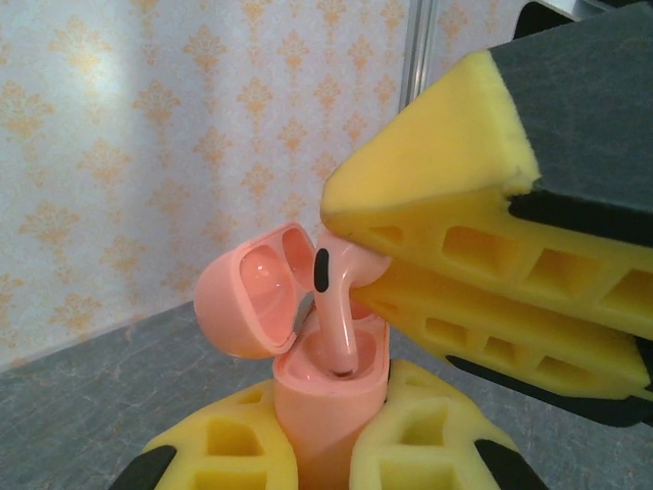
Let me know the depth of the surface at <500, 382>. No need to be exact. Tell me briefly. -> Relative to the camera, the surface at <500, 382> sits at a depth of 0.09 metres.
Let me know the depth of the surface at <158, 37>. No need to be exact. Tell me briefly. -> Relative to the camera, the surface at <158, 37> sits at a depth of 0.47 metres.
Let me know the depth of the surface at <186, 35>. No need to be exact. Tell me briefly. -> Relative to the camera, the surface at <186, 35> sits at a depth of 0.49 metres.
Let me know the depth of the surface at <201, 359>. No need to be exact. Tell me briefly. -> Relative to the camera, the surface at <201, 359> sits at a depth of 0.50 metres.
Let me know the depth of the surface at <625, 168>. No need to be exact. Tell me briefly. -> Relative to the camera, the surface at <625, 168> sits at a depth of 0.05 metres.
